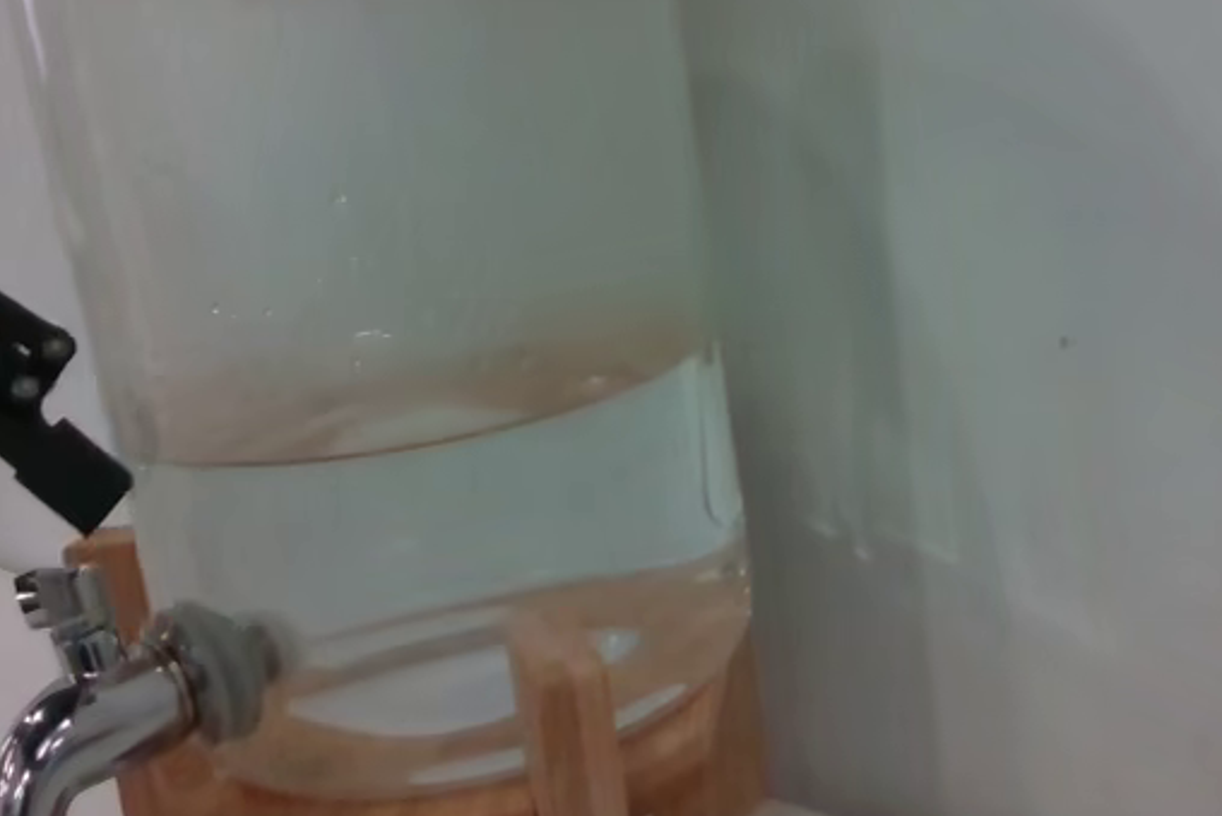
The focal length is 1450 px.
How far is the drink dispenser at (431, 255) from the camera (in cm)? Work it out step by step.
True size ≈ 14.0 cm
Opposite edges: (84, 291), (699, 229)
Apparent size = √((699 - 84)² + (291 - 229)²) = 618 px
Depth = focal length × true size / apparent size = 1450 × 14.0 / 618 = 32.8 cm
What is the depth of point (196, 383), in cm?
31.4
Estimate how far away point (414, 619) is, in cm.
32.0
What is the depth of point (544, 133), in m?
0.32
